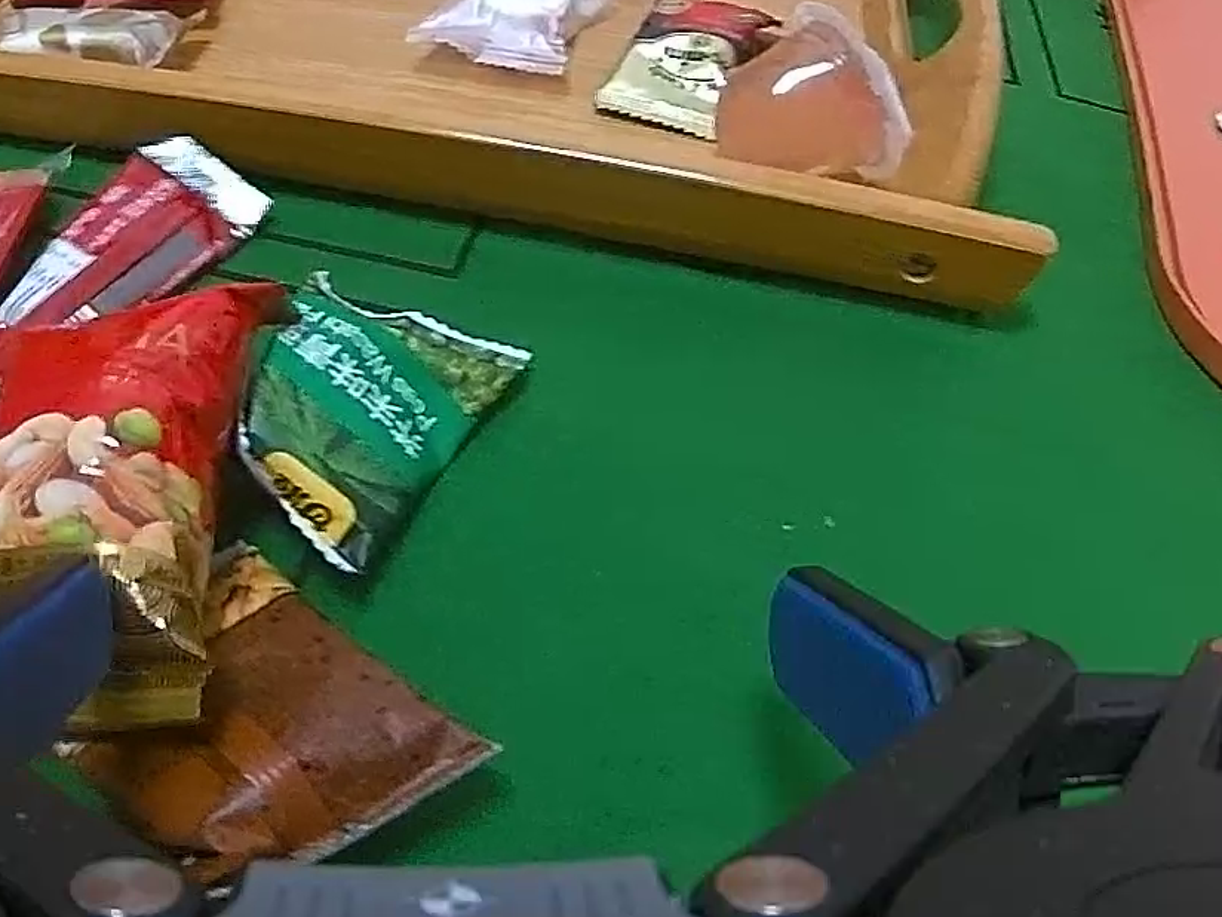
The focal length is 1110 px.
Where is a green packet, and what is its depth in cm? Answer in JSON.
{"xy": [364, 405], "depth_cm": 20.6}
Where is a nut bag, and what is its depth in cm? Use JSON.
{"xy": [109, 419], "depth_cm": 17.2}
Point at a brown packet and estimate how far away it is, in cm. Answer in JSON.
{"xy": [315, 747], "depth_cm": 15.2}
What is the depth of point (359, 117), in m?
0.265
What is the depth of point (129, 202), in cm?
25.8
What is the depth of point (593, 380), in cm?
23.8
